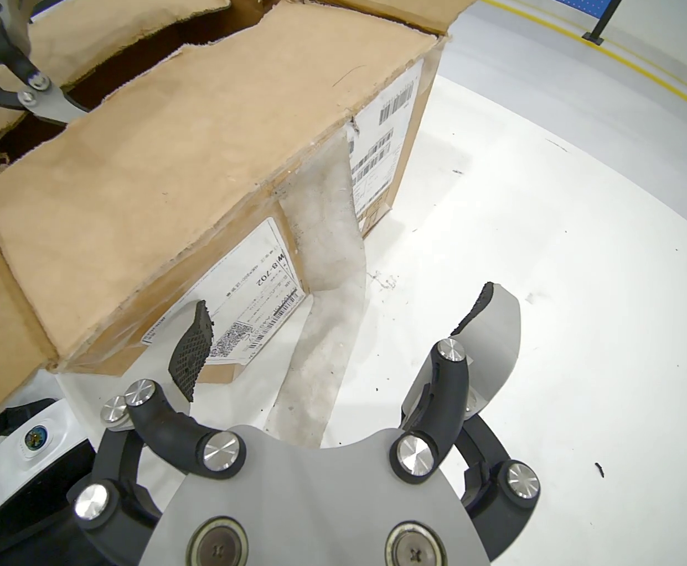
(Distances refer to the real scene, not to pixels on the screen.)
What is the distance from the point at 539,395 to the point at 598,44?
2.831 meters

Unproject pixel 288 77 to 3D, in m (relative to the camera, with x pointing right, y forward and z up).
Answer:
(-0.031, 0.137, 0.112)

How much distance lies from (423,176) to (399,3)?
0.175 m

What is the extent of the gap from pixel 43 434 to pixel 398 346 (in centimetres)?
77.5

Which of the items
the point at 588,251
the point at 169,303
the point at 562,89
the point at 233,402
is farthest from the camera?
the point at 562,89

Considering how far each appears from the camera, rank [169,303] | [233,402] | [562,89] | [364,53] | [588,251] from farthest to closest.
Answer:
[562,89], [588,251], [233,402], [364,53], [169,303]

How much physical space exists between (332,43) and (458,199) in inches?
8.07

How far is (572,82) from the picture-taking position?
146.9 cm

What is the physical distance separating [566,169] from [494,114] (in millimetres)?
117

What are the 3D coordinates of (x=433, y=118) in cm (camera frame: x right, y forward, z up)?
(11.8, 34.4, 21.7)

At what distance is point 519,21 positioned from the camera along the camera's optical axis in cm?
172.2

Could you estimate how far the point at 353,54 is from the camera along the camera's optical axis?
0.143 metres

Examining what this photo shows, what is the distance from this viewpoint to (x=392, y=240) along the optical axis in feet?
0.907

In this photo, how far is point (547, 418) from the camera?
0.219m

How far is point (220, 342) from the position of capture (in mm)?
172

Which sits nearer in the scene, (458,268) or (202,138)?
(202,138)

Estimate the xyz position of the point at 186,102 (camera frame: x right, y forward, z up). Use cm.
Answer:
(-8.3, 13.0, 9.5)

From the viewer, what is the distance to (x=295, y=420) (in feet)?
0.710

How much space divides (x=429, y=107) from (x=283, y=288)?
0.331 meters

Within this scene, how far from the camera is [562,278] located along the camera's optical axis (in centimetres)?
26.3

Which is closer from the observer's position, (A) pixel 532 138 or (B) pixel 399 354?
(B) pixel 399 354

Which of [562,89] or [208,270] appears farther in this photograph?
[562,89]

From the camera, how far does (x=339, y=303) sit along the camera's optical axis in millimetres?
251
